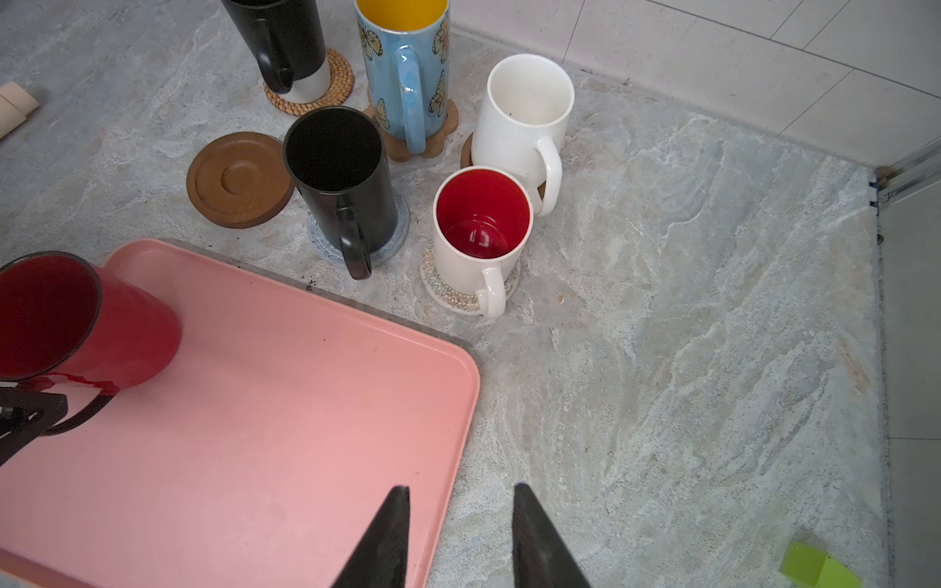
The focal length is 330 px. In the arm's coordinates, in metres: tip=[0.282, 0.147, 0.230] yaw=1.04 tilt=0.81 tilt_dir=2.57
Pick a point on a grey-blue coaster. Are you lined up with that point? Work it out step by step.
Grey-blue coaster: pixel (328, 252)
Spot straight below the gripper: (441, 463)
Offset right in the picture ≈ -0.119 m
Offset up in the picture ≈ 0.193 m
Picture right, in the arm's axes = (cos(yaw), sin(yaw)) = (cos(1.04), sin(1.04)) = (0.506, 0.862)
Picture up, in the arm's axes = (-sin(yaw), cos(yaw)) = (-0.862, 0.506)
Move = offset right × picture right + offset up × picture up = -0.119 × (0.506, 0.862) + 0.193 × (-0.862, 0.506) = (-0.227, -0.005) m
Target = tip + move = (0.282, 0.147) + (-0.227, -0.005) = (0.055, 0.142) m
Length of the move = √((-0.227)² + (-0.005)²) = 0.227 m
Lined up (within 0.02 m)? 0.227 ≥ 0.02, so no
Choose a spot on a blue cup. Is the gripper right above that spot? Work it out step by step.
Blue cup: pixel (407, 47)
Spot straight below the gripper: (441, 463)
Offset right in the picture ≈ -0.032 m
Offset up in the picture ≈ 0.316 m
Picture right, in the arm's axes = (cos(yaw), sin(yaw)) = (cos(1.04), sin(1.04)) = (0.506, 0.862)
Picture up, in the arm's axes = (-sin(yaw), cos(yaw)) = (-0.862, 0.506)
Move = offset right × picture right + offset up × picture up = -0.032 × (0.506, 0.862) + 0.316 × (-0.862, 0.506) = (-0.289, 0.132) m
Target = tip + move = (0.282, 0.147) + (-0.289, 0.132) = (-0.007, 0.279) m
Length of the move = √((-0.289)² + 0.132²) = 0.318 m
Lined up (within 0.02 m)? 0.318 ≥ 0.02, so no
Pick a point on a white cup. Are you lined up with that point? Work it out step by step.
White cup: pixel (517, 141)
Spot straight below the gripper: (441, 463)
Offset right in the picture ≈ 0.069 m
Offset up in the picture ≈ 0.261 m
Picture right, in the arm's axes = (cos(yaw), sin(yaw)) = (cos(1.04), sin(1.04)) = (0.506, 0.862)
Picture up, in the arm's axes = (-sin(yaw), cos(yaw)) = (-0.862, 0.506)
Move = offset right × picture right + offset up × picture up = 0.069 × (0.506, 0.862) + 0.261 × (-0.862, 0.506) = (-0.190, 0.192) m
Target = tip + move = (0.282, 0.147) + (-0.190, 0.192) = (0.092, 0.339) m
Length of the move = √((-0.190)² + 0.192²) = 0.270 m
Lined up (within 0.02 m)? 0.270 ≥ 0.02, so no
